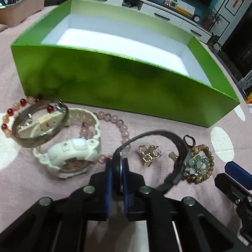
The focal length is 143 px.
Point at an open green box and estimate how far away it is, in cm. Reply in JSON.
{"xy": [116, 87], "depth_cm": 13.5}
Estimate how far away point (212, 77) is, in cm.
19.5
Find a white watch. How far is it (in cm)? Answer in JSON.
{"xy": [70, 155], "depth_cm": 9.0}
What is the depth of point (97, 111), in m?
0.160
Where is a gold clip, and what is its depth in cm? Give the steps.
Position in the image: (150, 155)
Edge pixels: (140, 158), (160, 149)
Size in pixels = √((160 − 140)² + (158 − 149)²) = 22 px
True size ≈ 2.3 cm
Depth = focal length × true size ÷ size in pixels = 143 × 2.3 ÷ 22 = 14.9 cm
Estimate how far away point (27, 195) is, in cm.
9.9
